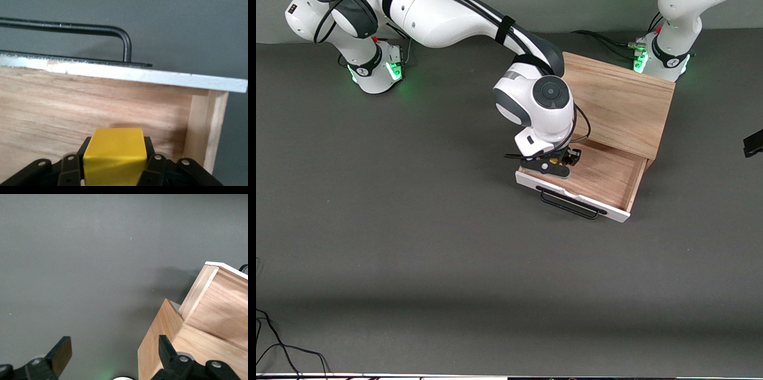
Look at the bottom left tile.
Q1. How much left-right adjustment before the fingers are lined up with the box at pixel (154, 343)? Answer in centimetres.
A1. right by 10.5 centimetres

Q2. Measured only along the gripper's pointing direction, how far away from the fingertips is the box at pixel (154, 343)? Answer in centimetres.
A2. 31.7 centimetres

